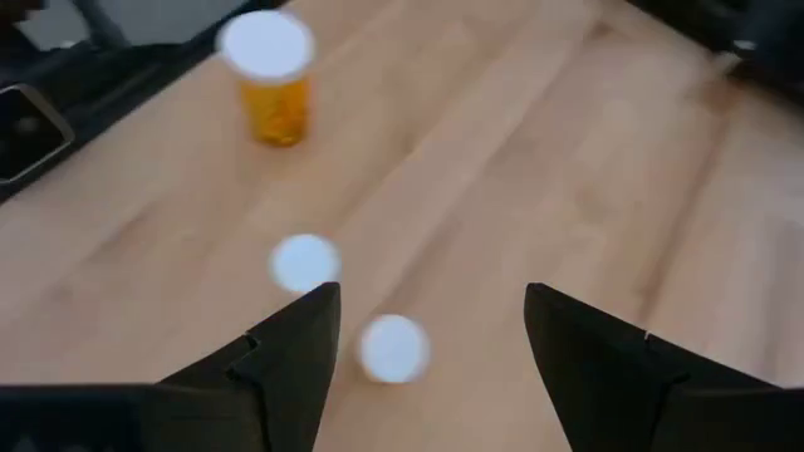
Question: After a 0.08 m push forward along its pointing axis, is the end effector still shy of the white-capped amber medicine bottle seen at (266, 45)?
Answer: Yes

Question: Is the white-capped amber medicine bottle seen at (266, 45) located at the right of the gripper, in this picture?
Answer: No

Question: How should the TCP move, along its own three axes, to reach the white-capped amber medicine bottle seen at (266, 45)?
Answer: Left 0.078 m; up 0.070 m; forward 0.128 m

